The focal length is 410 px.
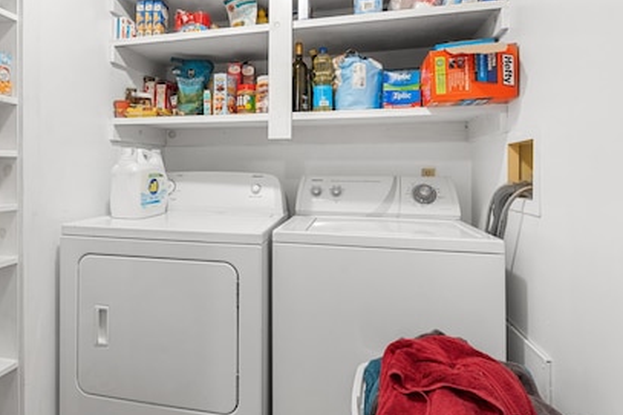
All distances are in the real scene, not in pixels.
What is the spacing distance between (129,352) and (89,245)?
0.45m

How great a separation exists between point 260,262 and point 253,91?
91cm

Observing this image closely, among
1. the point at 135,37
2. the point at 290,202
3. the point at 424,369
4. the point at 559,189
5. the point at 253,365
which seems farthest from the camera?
the point at 290,202

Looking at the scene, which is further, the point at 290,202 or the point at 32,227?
the point at 290,202

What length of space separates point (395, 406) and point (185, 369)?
89 cm

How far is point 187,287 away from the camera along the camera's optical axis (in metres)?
1.51

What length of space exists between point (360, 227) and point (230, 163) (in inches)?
35.6

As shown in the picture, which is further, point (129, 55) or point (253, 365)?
point (129, 55)

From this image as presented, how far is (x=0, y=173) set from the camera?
137cm

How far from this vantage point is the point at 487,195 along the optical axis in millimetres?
1962

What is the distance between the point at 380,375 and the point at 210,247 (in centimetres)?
72

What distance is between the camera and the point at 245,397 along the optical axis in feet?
4.97

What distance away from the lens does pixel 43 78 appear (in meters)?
1.43

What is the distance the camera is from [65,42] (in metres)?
1.55

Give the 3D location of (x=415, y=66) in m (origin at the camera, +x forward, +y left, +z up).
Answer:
(2.26, -0.53, 0.76)

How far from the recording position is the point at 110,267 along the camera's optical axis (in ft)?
5.05

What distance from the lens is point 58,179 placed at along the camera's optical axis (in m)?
1.57

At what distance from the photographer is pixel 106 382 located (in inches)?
61.7

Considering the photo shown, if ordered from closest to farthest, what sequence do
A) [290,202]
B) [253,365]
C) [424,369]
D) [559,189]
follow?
1. [424,369]
2. [559,189]
3. [253,365]
4. [290,202]

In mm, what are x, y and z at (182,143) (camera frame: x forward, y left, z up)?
(2376, 790, 390)

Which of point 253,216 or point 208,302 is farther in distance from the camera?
point 253,216

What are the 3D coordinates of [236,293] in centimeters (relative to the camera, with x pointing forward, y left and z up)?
(150, 29, -31)

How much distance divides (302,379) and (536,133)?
3.71 ft
